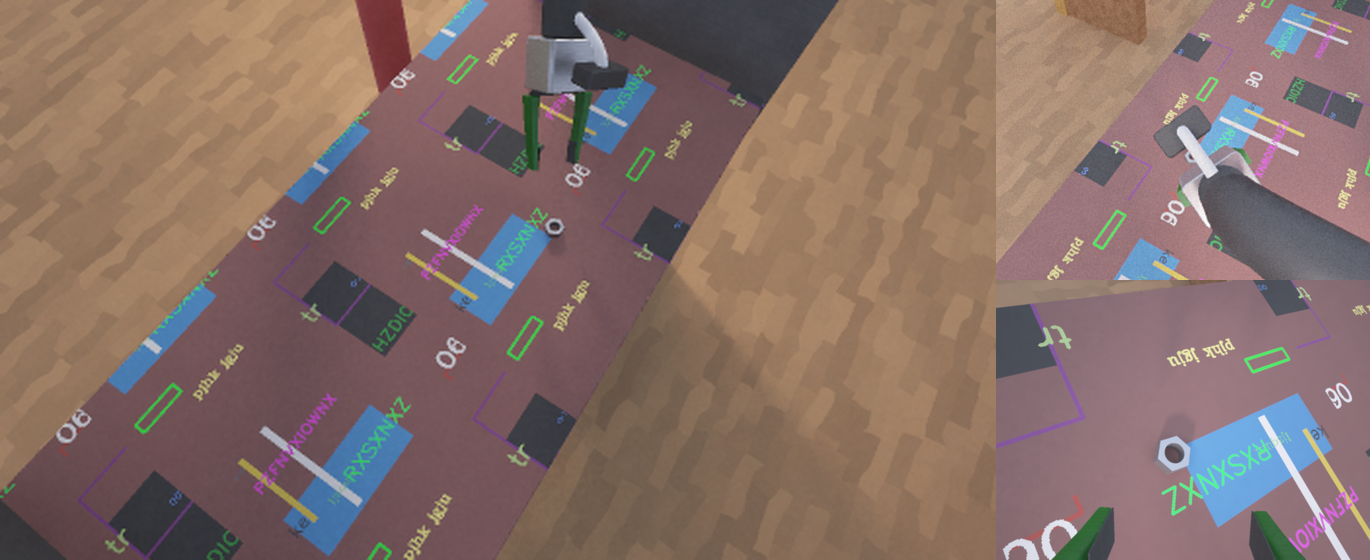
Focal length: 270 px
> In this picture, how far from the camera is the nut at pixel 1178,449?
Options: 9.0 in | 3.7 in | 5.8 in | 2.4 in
9.0 in
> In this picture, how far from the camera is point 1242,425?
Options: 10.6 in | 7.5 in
10.6 in
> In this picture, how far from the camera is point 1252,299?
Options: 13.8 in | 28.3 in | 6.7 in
13.8 in
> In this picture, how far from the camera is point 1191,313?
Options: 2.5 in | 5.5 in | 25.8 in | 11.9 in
11.9 in
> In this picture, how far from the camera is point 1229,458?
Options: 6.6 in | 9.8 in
9.8 in
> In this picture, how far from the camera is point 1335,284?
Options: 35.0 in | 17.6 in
17.6 in
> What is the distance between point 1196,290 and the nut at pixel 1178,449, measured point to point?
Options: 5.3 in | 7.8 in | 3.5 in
7.8 in
